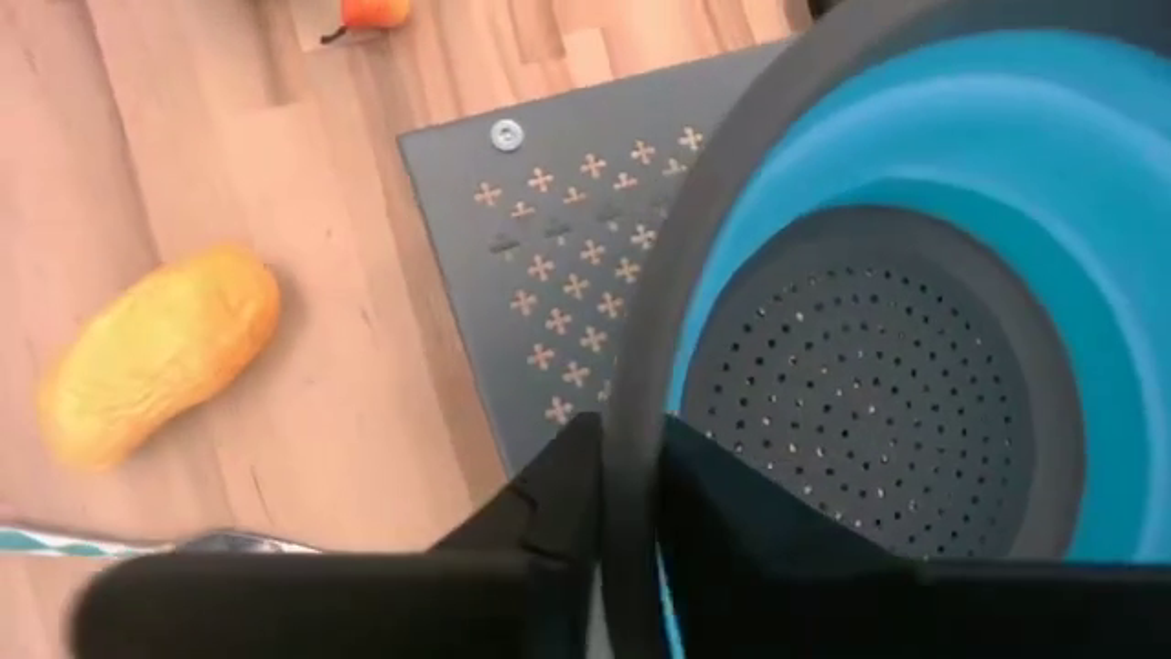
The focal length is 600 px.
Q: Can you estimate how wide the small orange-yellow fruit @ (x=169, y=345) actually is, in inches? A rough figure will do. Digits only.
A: 2
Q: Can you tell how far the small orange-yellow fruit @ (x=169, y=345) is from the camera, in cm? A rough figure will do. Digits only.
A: 25
